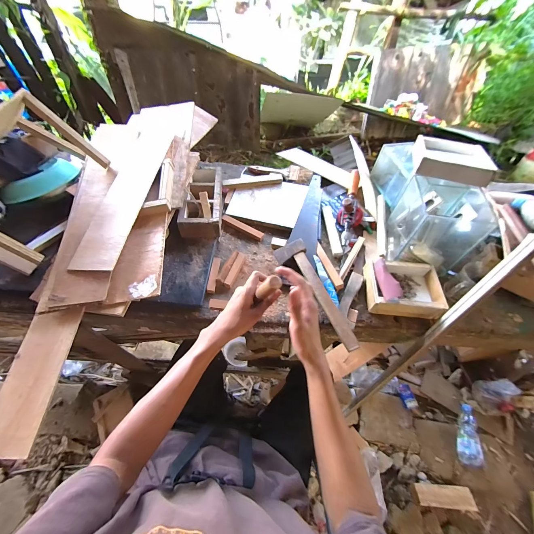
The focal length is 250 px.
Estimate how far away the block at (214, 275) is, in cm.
64.7
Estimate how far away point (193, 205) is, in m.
0.70
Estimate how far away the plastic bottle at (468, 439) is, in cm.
106.1
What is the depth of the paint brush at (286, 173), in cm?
87.9
